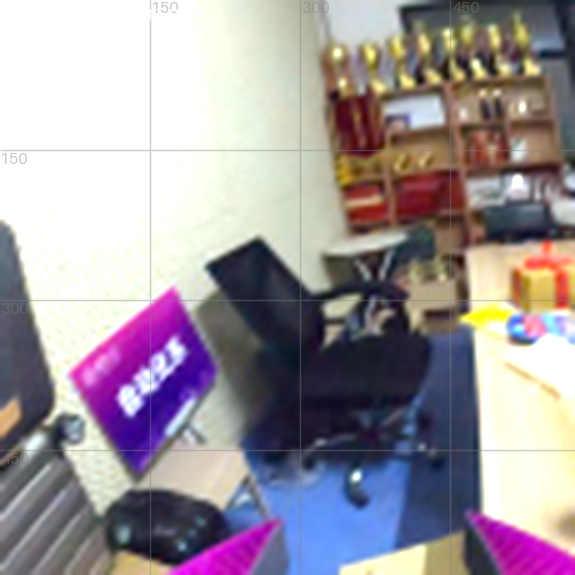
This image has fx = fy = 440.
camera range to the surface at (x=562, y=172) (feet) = 9.3
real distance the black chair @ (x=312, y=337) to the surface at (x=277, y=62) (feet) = 6.0
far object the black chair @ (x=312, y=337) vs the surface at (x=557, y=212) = surface at (x=557, y=212)
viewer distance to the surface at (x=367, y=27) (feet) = 10.6
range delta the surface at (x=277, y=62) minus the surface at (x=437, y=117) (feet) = -1.8
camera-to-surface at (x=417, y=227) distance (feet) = 10.5
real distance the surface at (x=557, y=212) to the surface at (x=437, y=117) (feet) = 3.9
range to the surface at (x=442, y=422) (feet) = 6.0
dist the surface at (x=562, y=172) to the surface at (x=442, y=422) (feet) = 7.7
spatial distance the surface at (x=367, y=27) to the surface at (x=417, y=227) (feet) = 6.0
